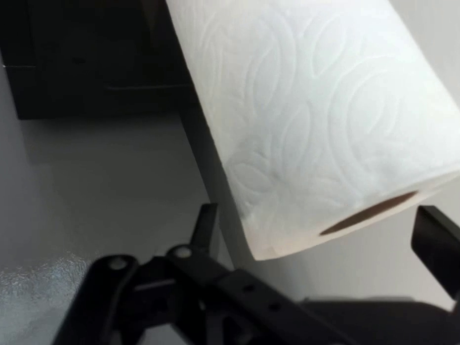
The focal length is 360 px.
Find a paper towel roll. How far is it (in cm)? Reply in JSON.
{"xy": [345, 136], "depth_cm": 12.1}
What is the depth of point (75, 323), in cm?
8.5
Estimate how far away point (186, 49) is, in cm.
18.2
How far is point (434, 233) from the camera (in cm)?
14.2
